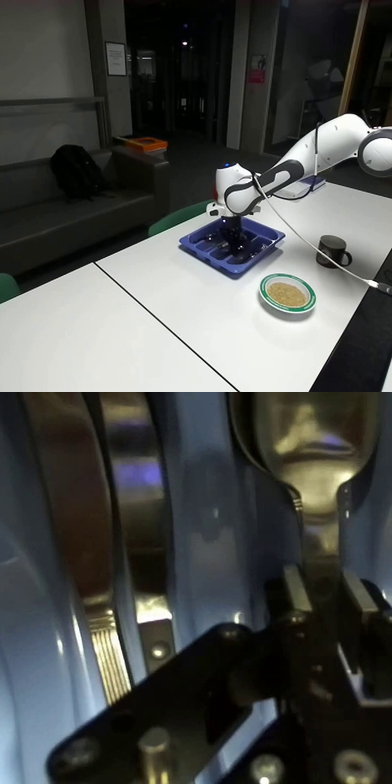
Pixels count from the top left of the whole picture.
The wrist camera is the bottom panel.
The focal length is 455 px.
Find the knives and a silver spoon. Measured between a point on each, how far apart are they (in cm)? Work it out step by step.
Knives: pixel (72, 479), depth ≈ 14.6 cm
Silver spoon: pixel (319, 398), depth ≈ 13.4 cm
Difference in the image plane ≈ 8.0 cm
Depth difference = 14.6 - 13.4 = 1.2 cm
Straight-line distance = sqrt(difference in the image plane^2 + depth difference^2) = sqrt(8.0^2 + 1.2^2) = 8.1 cm
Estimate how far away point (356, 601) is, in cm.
13.8
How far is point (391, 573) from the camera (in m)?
0.166
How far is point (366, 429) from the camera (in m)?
0.140
